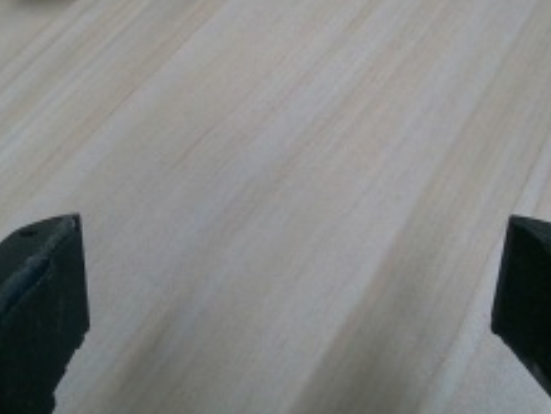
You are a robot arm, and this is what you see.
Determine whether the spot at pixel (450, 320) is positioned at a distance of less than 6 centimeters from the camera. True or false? False
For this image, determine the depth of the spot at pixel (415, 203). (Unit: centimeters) 14.4 centimeters, roughly.
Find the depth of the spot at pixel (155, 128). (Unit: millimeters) Looks like 149 millimeters.
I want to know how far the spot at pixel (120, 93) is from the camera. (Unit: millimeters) Around 153 millimeters.
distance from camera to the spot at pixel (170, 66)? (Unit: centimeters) Roughly 15.9 centimeters from the viewpoint.
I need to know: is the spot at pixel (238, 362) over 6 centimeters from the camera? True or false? True
